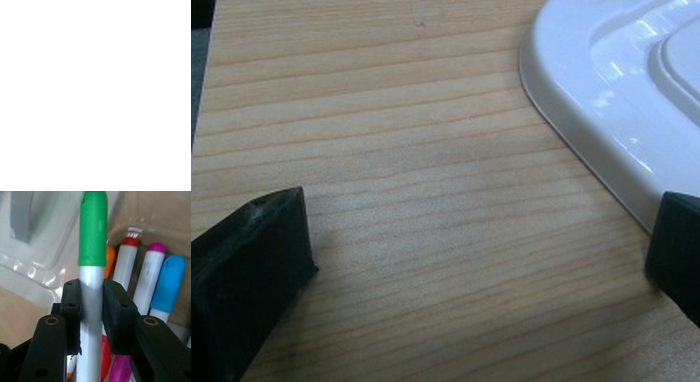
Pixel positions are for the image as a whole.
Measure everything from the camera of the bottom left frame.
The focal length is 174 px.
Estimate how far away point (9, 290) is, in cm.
20.5
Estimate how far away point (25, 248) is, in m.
0.197
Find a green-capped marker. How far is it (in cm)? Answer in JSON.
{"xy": [92, 239], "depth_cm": 9.6}
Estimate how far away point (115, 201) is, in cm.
17.1
